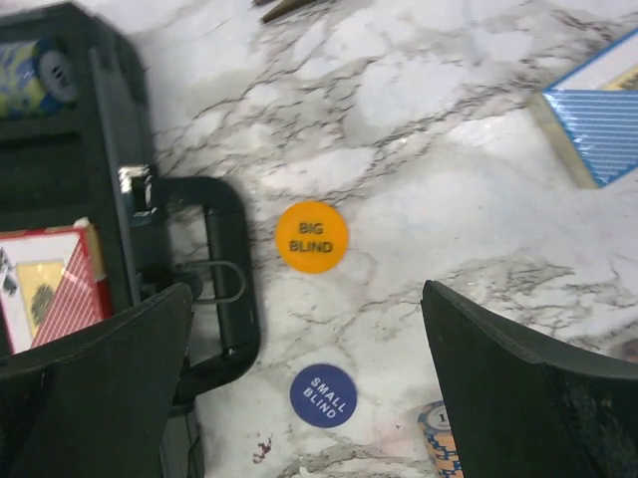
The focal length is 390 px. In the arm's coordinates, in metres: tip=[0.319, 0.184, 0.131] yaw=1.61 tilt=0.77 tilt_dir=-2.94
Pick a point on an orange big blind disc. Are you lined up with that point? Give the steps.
Orange big blind disc: at (311, 236)
Going straight down, the gripper lands at: (340, 252)
Gap right in the picture: about -0.020 m
Gap up in the picture: about 0.011 m
Picture right, in the arm's axes = (cos(yaw), sin(yaw)) = (cos(1.61), sin(1.61)) = (-0.039, 0.999)
Picture up, in the arm's axes = (-sin(yaw), cos(yaw)) = (-0.999, -0.039)
Move = gap right * picture right + gap up * picture up = -0.020 * (-0.039, 0.999) + 0.011 * (-0.999, -0.039) = (-0.010, -0.020) m
Target = tip + move = (0.319, 0.184) + (-0.010, -0.020) = (0.309, 0.164) m
Distance to move = sqrt((-0.010)^2 + (-0.020)^2) = 0.022 m
Lined up (within 0.02 m)? 0.022 >= 0.02, so no
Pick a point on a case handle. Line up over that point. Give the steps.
Case handle: at (234, 280)
Going straight down, the gripper lands at: (340, 252)
Gap right in the picture: about -0.068 m
Gap up in the picture: about -0.015 m
Picture right, in the arm's axes = (cos(yaw), sin(yaw)) = (cos(1.61), sin(1.61)) = (-0.039, 0.999)
Picture up, in the arm's axes = (-sin(yaw), cos(yaw)) = (-0.999, -0.039)
Move = gap right * picture right + gap up * picture up = -0.068 * (-0.039, 0.999) + (-0.015) * (-0.999, -0.039) = (0.018, -0.067) m
Target = tip + move = (0.319, 0.184) + (0.018, -0.067) = (0.337, 0.117) m
Distance to move = sqrt(0.018^2 + (-0.067)^2) = 0.069 m
Lined up already (within 0.02 m)? 0.069 >= 0.02, so no
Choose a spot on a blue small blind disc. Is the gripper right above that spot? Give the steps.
Blue small blind disc: at (324, 395)
Going straight down, the gripper lands at: (340, 252)
Gap right in the picture: about -0.013 m
Gap up in the picture: about -0.104 m
Picture right, in the arm's axes = (cos(yaw), sin(yaw)) = (cos(1.61), sin(1.61)) = (-0.039, 0.999)
Picture up, in the arm's axes = (-sin(yaw), cos(yaw)) = (-0.999, -0.039)
Move = gap right * picture right + gap up * picture up = -0.013 * (-0.039, 0.999) + (-0.104) * (-0.999, -0.039) = (0.104, -0.009) m
Target = tip + move = (0.319, 0.184) + (0.104, -0.009) = (0.423, 0.175) m
Distance to move = sqrt(0.104^2 + (-0.009)^2) = 0.104 m
Lined up (within 0.02 m)? 0.104 >= 0.02, so no
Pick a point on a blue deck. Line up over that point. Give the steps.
Blue deck: at (598, 111)
Going straight down, the gripper lands at: (340, 252)
Gap right in the picture: about 0.144 m
Gap up in the picture: about 0.081 m
Picture right, in the arm's axes = (cos(yaw), sin(yaw)) = (cos(1.61), sin(1.61)) = (-0.039, 0.999)
Picture up, in the arm's axes = (-sin(yaw), cos(yaw)) = (-0.999, -0.039)
Move = gap right * picture right + gap up * picture up = 0.144 * (-0.039, 0.999) + 0.081 * (-0.999, -0.039) = (-0.087, 0.141) m
Target = tip + move = (0.319, 0.184) + (-0.087, 0.141) = (0.232, 0.325) m
Distance to move = sqrt((-0.087)^2 + 0.141^2) = 0.166 m
Lined up already (within 0.02 m)? 0.166 >= 0.02, so no
